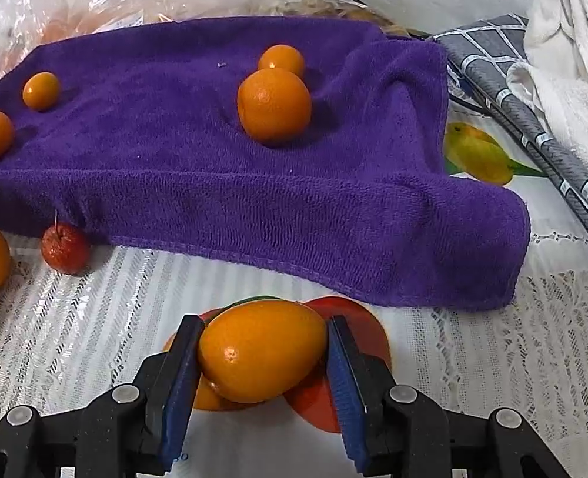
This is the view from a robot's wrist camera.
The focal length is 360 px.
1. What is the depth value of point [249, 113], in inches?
6.9 inches
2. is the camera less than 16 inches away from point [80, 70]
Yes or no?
Yes
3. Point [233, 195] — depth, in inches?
5.1 inches
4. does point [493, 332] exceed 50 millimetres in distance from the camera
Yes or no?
Yes
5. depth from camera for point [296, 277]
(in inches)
5.7 inches
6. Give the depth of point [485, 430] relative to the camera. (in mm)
70 millimetres
